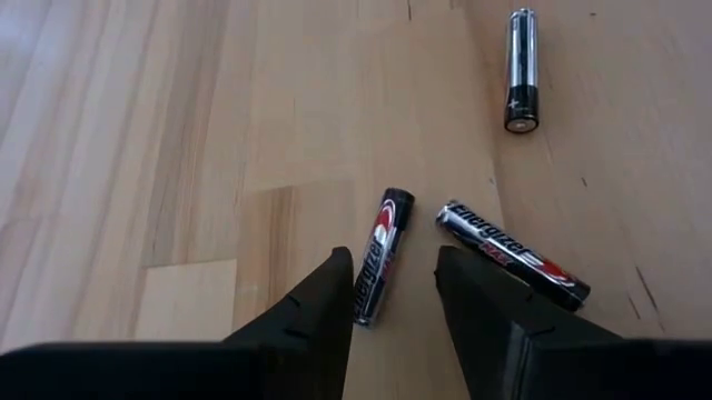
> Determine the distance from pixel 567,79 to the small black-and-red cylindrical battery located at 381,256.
roughly 8.4 cm
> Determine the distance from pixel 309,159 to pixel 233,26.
roughly 9.1 cm
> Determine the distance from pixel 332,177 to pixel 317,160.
roughly 1.0 cm
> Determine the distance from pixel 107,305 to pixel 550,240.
roughly 16.4 cm
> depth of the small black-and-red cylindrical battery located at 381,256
roughly 10.8 cm
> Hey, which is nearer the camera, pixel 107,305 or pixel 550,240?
pixel 550,240
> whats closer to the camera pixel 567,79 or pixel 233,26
pixel 567,79
